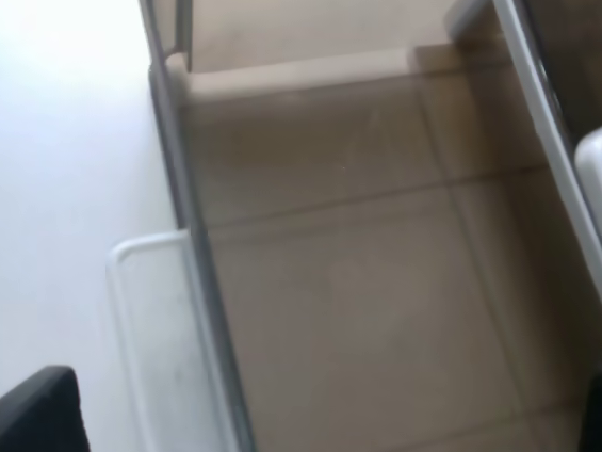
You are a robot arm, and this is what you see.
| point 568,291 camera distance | 14.1 in. |
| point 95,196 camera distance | 12.6 in. |
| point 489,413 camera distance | 13.4 in. |
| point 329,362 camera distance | 12.9 in. |
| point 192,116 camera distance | 13.1 in. |
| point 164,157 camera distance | 12.9 in. |
